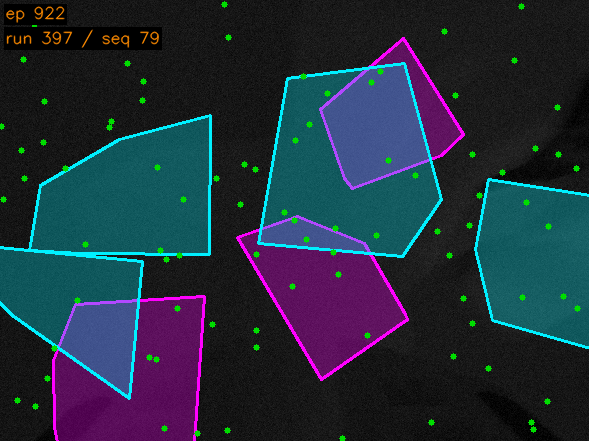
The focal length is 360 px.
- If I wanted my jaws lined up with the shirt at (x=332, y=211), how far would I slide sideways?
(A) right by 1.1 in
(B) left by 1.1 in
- (A) right by 1.1 in
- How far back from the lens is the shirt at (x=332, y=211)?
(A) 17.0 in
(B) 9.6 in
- (B) 9.6 in
